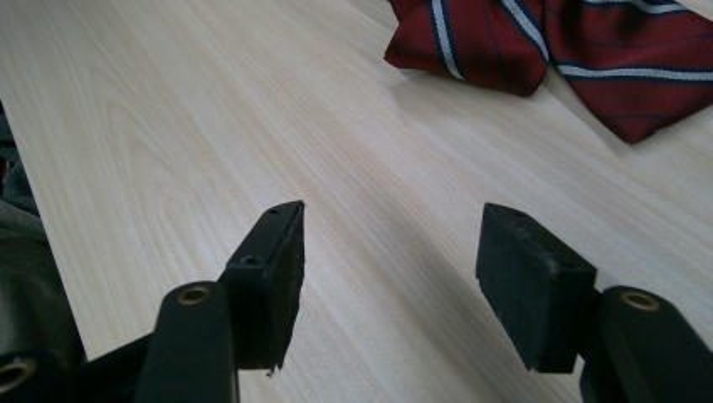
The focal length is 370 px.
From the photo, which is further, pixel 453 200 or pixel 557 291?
pixel 453 200

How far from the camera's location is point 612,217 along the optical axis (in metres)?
0.13

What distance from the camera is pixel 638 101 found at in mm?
136

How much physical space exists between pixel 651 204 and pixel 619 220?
13mm

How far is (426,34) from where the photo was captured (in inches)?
5.82

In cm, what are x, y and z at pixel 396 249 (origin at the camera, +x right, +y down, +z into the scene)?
(1.6, 2.0, 15.1)

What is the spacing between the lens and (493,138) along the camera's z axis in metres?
0.16

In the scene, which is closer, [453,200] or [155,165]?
[453,200]

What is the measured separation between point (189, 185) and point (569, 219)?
0.578ft

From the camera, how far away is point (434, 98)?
0.17 m

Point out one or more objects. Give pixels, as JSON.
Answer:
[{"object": "red striped tie", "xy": [574, 41]}]

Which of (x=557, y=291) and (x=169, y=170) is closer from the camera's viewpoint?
(x=557, y=291)

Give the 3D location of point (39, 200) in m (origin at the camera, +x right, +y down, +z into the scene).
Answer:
(-0.189, 0.000, 0.216)

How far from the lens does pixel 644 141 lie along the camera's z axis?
0.14 metres

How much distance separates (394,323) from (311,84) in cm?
12.5

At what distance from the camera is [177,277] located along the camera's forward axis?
0.17 m

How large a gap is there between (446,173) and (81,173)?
0.21 meters

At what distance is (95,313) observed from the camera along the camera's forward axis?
0.585 ft
